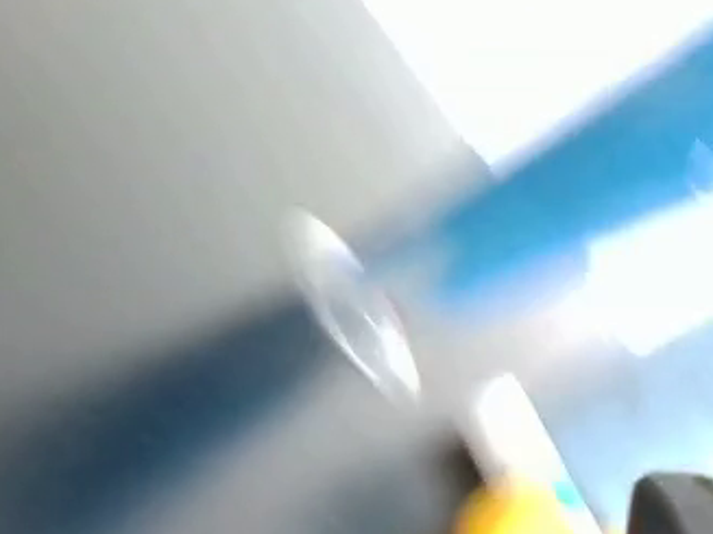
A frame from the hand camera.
**Question:** which of the point at (572,256) and the point at (387,92) does the camera see from farther away
Tell me briefly.
**Answer:** Looks like the point at (387,92).

**Question:** How far is the point at (432,299) from the point at (378,456), in cm? A rough figure will do. Tell me briefly.
**Answer:** 4 centimetres or so.

**Question:** Give me the direct distance from the point at (387,92) to the point at (548,70). Report lengths in cm. A rough figure will do. Tell me briefly.
**Answer:** Straight line: 14 centimetres.

